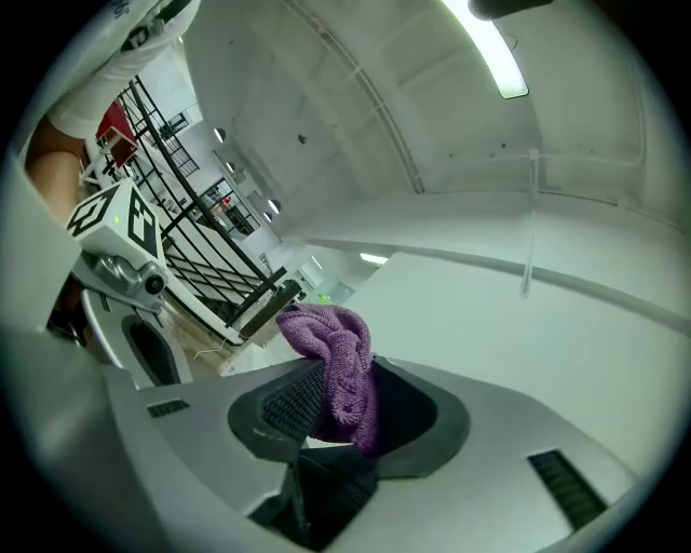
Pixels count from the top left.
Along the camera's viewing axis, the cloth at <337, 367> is 9.6 centimetres out.
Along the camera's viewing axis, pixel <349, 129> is 211.3 centimetres out.
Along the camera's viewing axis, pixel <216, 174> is 433.4 centimetres out.
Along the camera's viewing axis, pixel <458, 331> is 65.5 centimetres out.
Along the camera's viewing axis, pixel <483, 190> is 134.3 centimetres out.
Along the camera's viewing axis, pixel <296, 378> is 7.5 centimetres out.
